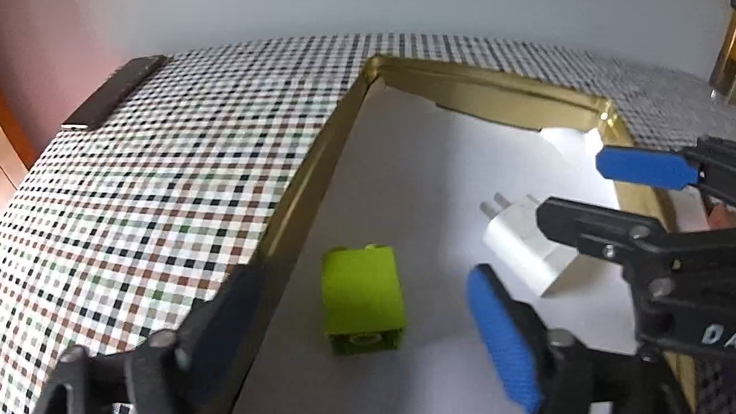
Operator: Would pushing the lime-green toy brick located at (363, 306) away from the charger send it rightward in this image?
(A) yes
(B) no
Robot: B
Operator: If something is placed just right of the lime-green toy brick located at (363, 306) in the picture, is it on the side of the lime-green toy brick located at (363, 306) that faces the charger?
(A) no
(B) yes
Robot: B
